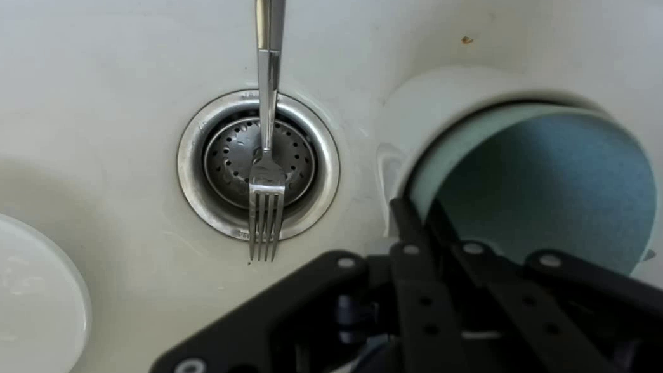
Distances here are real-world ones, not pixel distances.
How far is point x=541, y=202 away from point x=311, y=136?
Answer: roughly 16 centimeters
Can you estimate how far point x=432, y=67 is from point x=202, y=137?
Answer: 16 centimeters or so.
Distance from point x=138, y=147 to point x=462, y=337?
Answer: It's about 28 centimeters.
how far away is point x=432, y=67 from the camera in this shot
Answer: Depth: 30 centimeters.
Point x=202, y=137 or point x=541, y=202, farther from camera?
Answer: Point x=202, y=137 is further away.
